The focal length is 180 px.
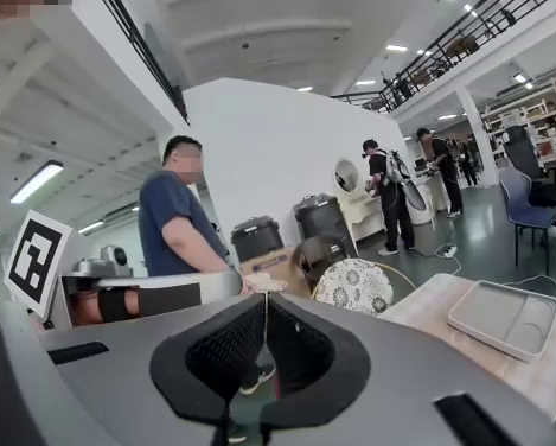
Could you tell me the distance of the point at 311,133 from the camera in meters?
2.719

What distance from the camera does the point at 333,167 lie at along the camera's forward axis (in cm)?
280.4

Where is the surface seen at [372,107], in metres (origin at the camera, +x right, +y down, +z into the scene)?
(2.815, -3.259, 4.283)

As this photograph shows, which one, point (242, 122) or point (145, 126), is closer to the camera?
point (145, 126)

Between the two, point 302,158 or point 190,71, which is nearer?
point 302,158

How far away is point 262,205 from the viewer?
2.645m

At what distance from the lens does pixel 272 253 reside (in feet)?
6.146

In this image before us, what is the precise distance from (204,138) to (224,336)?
3.016m

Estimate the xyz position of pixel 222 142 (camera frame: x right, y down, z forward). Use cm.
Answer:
(-86.1, -124.6, 253.1)

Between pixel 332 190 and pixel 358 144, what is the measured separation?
3.364ft

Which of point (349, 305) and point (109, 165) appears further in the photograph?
point (109, 165)

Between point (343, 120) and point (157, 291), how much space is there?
3.504 meters

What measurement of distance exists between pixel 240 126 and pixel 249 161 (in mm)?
623

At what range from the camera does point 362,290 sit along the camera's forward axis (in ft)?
2.840

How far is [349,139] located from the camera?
283.8 cm

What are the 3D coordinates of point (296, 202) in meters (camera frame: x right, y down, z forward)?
(0.292, -0.314, 2.710)

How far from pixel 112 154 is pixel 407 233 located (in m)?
4.300

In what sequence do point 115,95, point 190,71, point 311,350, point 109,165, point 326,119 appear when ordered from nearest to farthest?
point 311,350, point 115,95, point 109,165, point 326,119, point 190,71

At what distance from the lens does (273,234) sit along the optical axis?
2.039 m

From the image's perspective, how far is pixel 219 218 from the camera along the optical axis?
8.519 ft

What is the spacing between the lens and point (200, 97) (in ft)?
8.007

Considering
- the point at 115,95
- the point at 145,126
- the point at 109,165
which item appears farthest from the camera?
the point at 109,165

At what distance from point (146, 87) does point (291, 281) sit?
2.302 m
